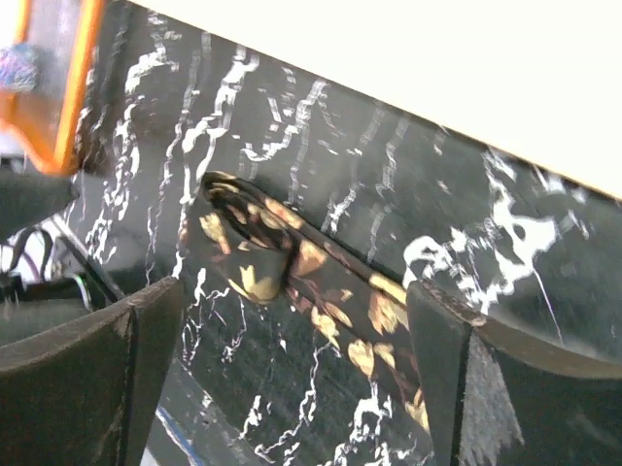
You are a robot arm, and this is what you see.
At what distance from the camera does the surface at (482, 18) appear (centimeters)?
The camera is 18.9 cm from the surface at (482, 18).
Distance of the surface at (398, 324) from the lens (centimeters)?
It's about 21.6 cm away.
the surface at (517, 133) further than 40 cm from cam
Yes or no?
no
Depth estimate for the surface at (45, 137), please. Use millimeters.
It's roughly 482 mm from the lens.
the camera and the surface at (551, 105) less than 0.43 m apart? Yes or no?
yes
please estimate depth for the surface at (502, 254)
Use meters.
About 0.196 m.
